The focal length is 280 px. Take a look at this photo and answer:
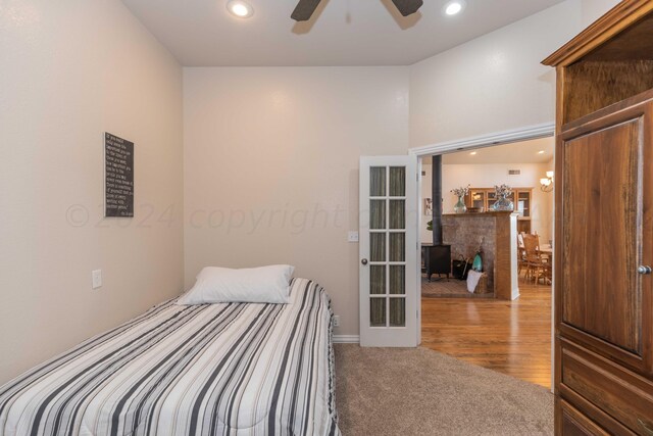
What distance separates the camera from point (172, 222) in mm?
2721

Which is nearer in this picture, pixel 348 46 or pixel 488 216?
pixel 348 46

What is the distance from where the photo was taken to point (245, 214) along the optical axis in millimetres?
2945

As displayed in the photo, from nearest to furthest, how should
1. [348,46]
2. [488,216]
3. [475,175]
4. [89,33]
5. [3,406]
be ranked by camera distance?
[3,406] < [89,33] < [348,46] < [488,216] < [475,175]

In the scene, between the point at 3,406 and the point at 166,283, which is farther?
the point at 166,283

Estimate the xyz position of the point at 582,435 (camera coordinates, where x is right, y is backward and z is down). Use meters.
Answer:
(1.19, -1.29, 1.01)

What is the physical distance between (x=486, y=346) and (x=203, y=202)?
338 cm

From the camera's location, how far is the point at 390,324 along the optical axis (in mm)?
2904

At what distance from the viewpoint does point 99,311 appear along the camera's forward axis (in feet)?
5.94

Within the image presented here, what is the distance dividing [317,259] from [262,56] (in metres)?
2.13

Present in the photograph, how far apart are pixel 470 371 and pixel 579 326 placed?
1.42m

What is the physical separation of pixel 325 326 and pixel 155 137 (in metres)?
2.15

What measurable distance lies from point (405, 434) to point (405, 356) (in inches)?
38.5

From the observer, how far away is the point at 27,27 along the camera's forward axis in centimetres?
138

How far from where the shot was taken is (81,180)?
1.68 m

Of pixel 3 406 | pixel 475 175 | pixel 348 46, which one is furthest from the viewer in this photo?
pixel 475 175

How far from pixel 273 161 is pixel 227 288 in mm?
1373

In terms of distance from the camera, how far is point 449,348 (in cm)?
287

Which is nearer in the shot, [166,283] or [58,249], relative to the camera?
[58,249]

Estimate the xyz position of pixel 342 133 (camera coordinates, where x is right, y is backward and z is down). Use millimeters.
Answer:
(169, -2947, -905)

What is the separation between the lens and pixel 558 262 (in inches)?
55.7

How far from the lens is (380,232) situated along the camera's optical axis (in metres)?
2.88

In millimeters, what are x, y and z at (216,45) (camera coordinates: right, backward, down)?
(-1016, -2557, -1598)
